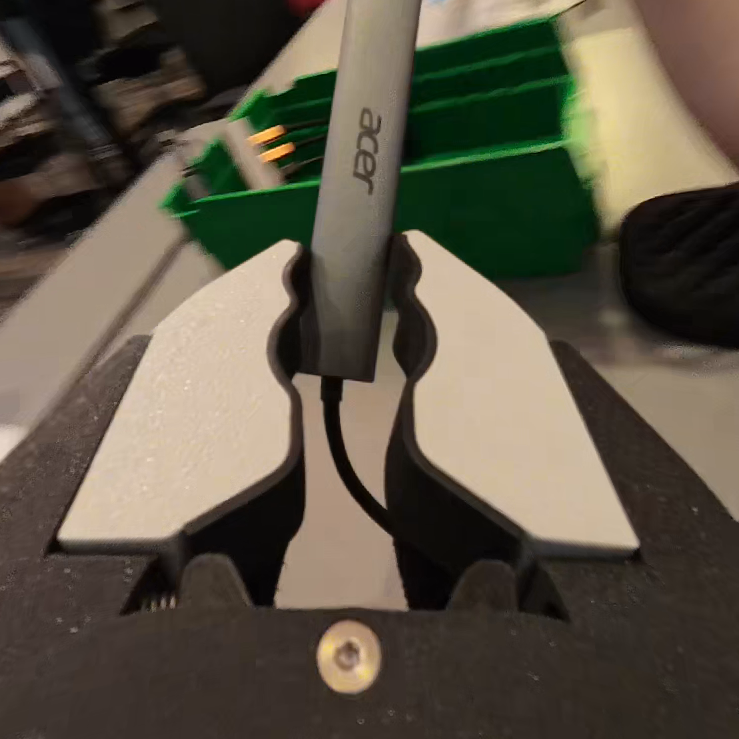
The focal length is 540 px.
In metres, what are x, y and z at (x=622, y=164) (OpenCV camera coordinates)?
(0.200, -0.167, 0.407)

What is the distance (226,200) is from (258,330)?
11.15 inches

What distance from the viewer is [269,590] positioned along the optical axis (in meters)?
0.277

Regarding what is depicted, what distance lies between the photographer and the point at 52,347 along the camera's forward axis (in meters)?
0.479

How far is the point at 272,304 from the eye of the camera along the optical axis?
0.101 meters

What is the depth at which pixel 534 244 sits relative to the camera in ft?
1.079

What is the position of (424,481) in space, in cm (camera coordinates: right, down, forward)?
(0.7, 1.3, 7.4)

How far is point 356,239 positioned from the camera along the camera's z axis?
133 millimetres

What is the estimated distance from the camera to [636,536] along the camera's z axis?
0.069 metres

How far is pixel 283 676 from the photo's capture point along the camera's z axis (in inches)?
2.10

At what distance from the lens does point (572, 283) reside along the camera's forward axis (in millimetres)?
344

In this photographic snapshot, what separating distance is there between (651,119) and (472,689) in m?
0.511

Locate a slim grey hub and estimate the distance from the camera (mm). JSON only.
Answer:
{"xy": [368, 166], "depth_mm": 133}

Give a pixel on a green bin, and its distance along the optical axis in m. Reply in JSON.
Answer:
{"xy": [492, 201], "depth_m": 0.304}

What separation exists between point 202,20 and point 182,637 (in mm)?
1521
